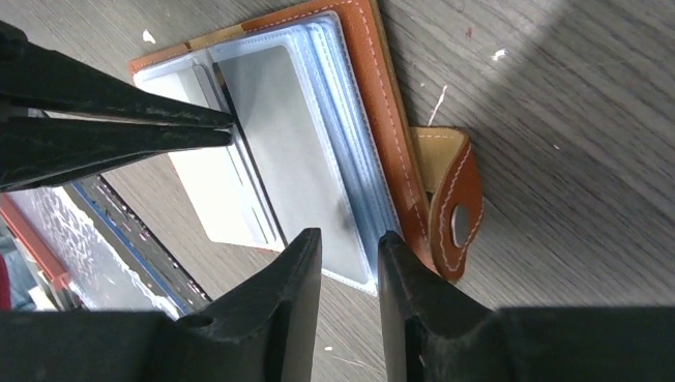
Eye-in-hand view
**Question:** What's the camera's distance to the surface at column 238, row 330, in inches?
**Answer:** 2.7 in

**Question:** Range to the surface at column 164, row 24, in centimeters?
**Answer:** 19.7 cm

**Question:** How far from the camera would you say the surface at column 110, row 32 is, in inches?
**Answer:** 9.3 in

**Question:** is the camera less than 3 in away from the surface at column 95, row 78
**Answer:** no

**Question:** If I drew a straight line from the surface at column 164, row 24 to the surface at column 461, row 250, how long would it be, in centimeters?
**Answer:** 16.0 cm

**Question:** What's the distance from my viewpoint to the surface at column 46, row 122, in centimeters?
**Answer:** 13.0 cm

